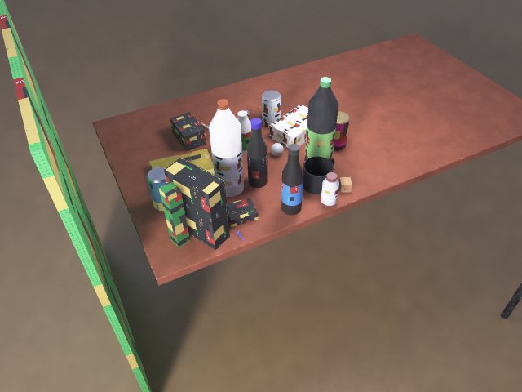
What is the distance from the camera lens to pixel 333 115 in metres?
1.356

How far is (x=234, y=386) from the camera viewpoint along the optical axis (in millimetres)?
1703

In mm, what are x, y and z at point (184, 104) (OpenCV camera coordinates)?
(-291, -350, 1790)

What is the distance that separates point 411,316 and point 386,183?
27.96 inches

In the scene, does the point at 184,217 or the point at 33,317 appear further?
the point at 33,317

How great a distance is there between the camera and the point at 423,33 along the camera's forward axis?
3613 mm

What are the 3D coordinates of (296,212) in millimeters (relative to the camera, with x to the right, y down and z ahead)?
(104, 49, 1373)

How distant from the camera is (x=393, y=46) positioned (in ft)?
6.824

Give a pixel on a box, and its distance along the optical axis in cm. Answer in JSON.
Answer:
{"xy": [241, 212], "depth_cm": 134.8}

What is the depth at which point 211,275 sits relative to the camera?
2.048 meters

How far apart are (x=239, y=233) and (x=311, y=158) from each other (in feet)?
1.079

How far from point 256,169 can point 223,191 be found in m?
0.244

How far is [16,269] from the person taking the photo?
82.12 inches

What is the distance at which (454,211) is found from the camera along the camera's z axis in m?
2.296

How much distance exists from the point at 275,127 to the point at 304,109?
14.7 centimetres

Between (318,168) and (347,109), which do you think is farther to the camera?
(347,109)

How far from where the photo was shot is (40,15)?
12.939ft

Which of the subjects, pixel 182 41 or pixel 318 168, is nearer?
pixel 318 168
